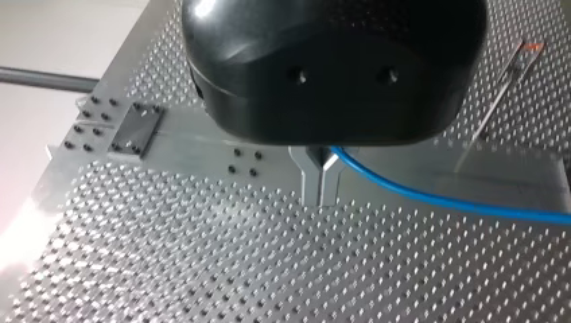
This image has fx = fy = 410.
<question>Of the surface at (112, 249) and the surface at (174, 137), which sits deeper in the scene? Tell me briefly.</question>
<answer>It would be the surface at (174, 137).</answer>
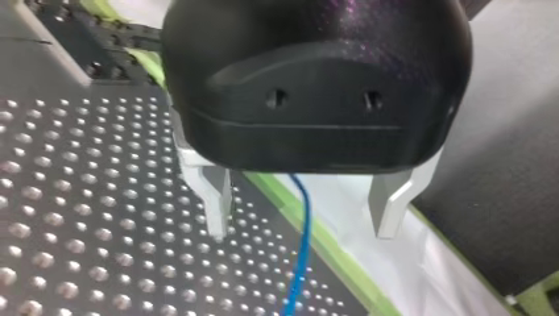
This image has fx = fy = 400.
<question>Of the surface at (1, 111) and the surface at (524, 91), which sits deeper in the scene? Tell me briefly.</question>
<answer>It would be the surface at (524, 91).</answer>
